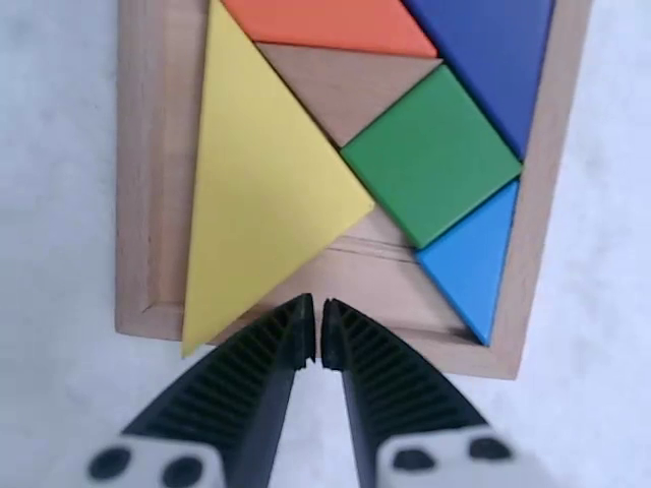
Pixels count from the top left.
Which is nearest the camera out of the spot at (178, 415) and the spot at (254, 116)?
a) the spot at (178, 415)
b) the spot at (254, 116)

a) the spot at (178, 415)

What's the spatial distance between the spot at (376, 315) and the spot at (263, 39)?
a) 0.05 meters
b) 0.08 meters

b) 0.08 meters

what is distance of the spot at (263, 39) to the camera
a) 0.12 meters
b) 0.07 meters

a) 0.12 meters

how far is it the spot at (440, 140) to the spot at (115, 83)
a) 0.06 meters
b) 0.09 meters

b) 0.09 meters

Taking 0.2 meters as the threshold, is the spot at (496, 56) beyond it from the camera?
a) No
b) Yes

a) No

Distance of the spot at (440, 140) from the lens?
a) 0.18 meters
b) 0.26 meters
c) 0.13 meters
d) 0.37 meters

c) 0.13 meters

